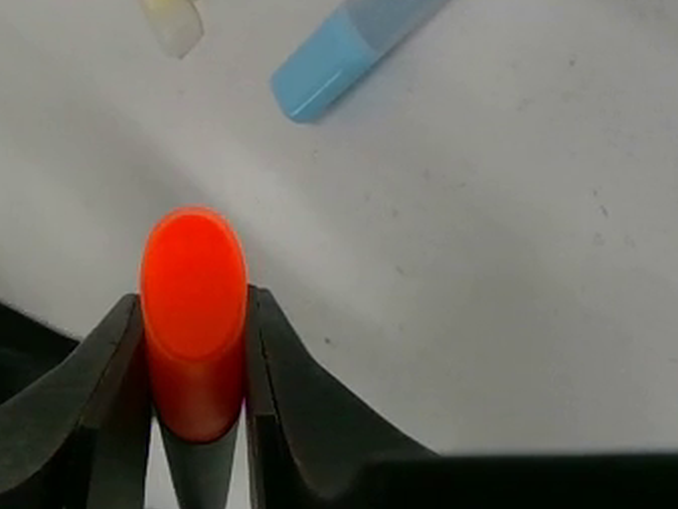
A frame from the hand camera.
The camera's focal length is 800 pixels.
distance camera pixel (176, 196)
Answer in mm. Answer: 374 millimetres
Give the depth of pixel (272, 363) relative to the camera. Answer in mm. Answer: 107 millimetres
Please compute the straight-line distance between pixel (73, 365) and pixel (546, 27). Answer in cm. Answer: 18.5 centimetres
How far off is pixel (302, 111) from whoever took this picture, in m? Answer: 0.291 metres
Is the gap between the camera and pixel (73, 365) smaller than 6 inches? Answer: yes
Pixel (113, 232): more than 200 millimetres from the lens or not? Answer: yes
